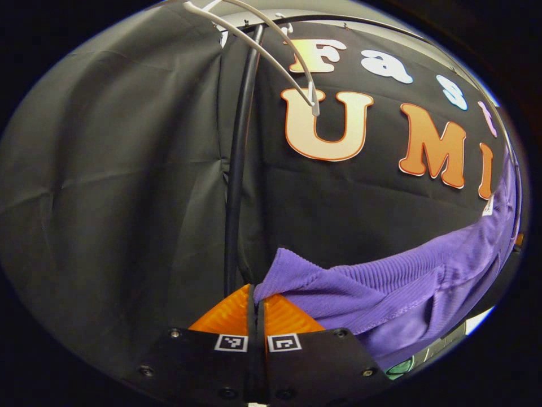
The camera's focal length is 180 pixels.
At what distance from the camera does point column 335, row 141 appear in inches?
21.6 inches.
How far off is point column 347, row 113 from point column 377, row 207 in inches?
14.7 inches.
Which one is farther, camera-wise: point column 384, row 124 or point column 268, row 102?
Point column 268, row 102.
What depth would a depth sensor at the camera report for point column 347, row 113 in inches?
19.8 inches.
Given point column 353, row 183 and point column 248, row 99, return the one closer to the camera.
Point column 248, row 99.
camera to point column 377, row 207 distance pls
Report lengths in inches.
21.3 inches.
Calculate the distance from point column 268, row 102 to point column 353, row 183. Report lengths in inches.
18.6 inches.
